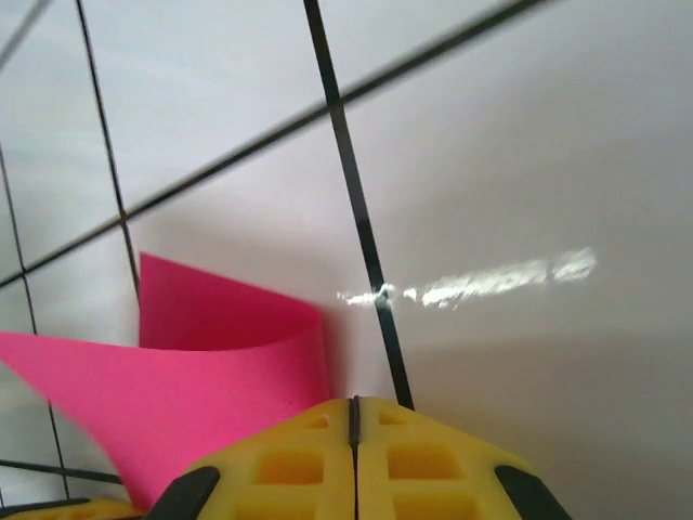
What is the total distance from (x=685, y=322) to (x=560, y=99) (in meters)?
0.042

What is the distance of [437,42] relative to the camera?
0.085m

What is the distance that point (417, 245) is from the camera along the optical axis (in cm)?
9.2

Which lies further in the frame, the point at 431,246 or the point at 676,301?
the point at 431,246

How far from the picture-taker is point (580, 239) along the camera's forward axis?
2.93 inches

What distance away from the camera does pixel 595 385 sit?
75 millimetres

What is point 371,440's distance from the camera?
71 mm

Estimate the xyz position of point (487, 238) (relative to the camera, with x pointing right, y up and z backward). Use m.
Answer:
(0.028, 0.005, -0.084)

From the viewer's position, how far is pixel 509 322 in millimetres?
83

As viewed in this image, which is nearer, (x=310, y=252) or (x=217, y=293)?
(x=310, y=252)

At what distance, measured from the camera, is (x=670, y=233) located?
67 mm

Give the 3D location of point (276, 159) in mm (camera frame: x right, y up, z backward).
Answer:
(-18, 27, -112)

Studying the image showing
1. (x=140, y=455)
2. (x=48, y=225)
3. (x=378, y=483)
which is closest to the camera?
(x=378, y=483)

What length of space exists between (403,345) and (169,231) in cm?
8.9

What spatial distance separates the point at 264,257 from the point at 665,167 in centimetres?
9.0

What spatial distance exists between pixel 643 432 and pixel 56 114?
0.221m

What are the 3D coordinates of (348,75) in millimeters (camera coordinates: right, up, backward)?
(0, 43, -98)

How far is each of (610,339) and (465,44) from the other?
6.1 centimetres

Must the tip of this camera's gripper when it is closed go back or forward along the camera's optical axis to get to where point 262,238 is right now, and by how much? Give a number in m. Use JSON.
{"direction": "forward", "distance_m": 0.024}

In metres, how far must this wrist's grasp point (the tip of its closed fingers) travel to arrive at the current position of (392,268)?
0.035

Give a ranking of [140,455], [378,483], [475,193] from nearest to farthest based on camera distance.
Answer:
[378,483], [475,193], [140,455]

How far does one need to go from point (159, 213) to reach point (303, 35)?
7.6 centimetres

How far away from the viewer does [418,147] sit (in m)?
0.090

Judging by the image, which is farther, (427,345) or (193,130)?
(193,130)

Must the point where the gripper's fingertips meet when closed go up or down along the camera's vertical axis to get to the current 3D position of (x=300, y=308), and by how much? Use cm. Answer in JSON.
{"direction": "up", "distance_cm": 2.3}

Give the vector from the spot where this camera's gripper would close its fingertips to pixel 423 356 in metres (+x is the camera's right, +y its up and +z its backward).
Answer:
(0.015, 0.014, -0.001)

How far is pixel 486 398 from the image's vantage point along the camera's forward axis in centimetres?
8.7
